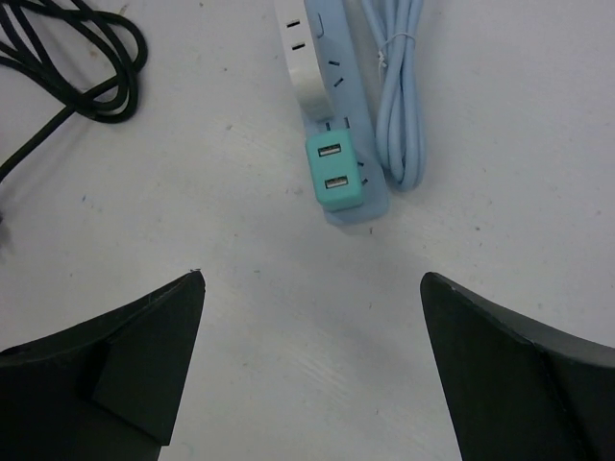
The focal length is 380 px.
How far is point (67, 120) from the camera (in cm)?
31.2
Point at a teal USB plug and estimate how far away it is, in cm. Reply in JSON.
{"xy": [336, 177], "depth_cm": 21.0}
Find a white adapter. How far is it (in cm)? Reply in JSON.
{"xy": [302, 57], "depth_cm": 20.3}
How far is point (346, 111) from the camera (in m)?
0.245
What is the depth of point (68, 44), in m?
0.315
